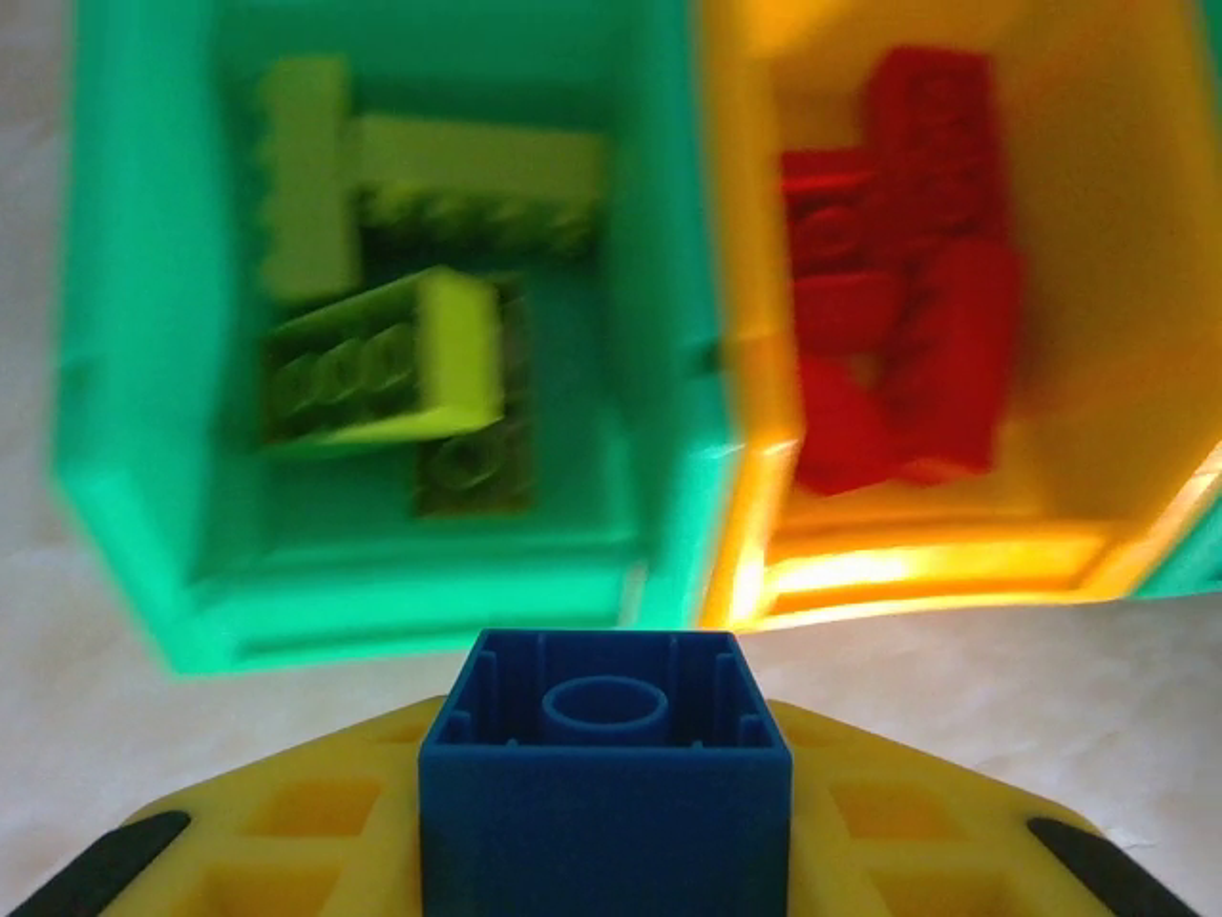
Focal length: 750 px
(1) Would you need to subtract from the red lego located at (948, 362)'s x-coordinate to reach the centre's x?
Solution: yes
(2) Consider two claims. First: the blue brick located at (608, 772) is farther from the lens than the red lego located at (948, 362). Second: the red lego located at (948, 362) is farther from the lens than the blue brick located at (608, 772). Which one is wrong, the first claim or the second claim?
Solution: the first claim
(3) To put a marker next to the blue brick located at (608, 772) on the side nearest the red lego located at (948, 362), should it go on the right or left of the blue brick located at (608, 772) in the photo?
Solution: right
